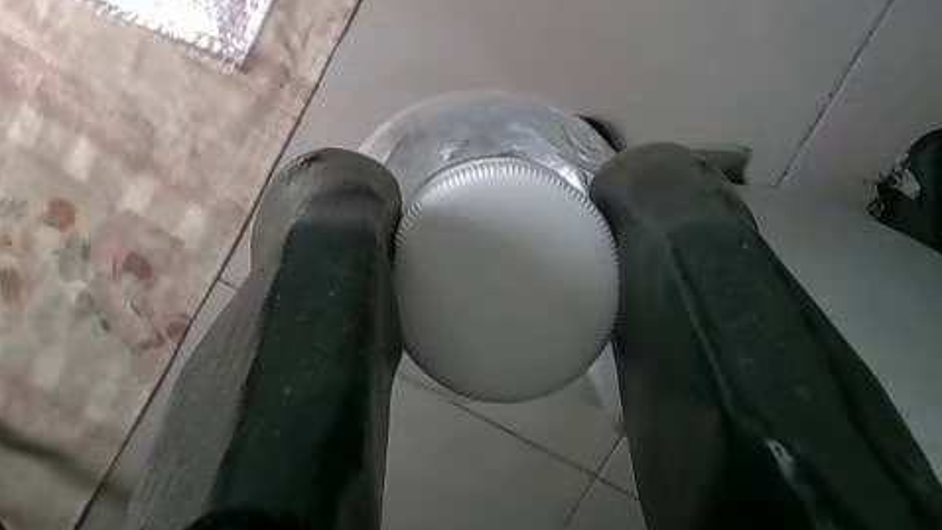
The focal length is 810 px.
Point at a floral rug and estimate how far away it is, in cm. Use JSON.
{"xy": [36, 174], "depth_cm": 65.1}
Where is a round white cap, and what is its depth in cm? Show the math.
Position in the image: (505, 257)
Edges: (506, 158), (506, 400)
Apparent size = 400 - 158 = 242 px
Physical size: about 2.8 cm
Depth = focal length * physical size / apparent size = 810 * 2.8 / 242 = 9.4 cm
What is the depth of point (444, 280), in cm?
8.9
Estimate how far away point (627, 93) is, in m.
0.608
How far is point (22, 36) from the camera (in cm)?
62.6
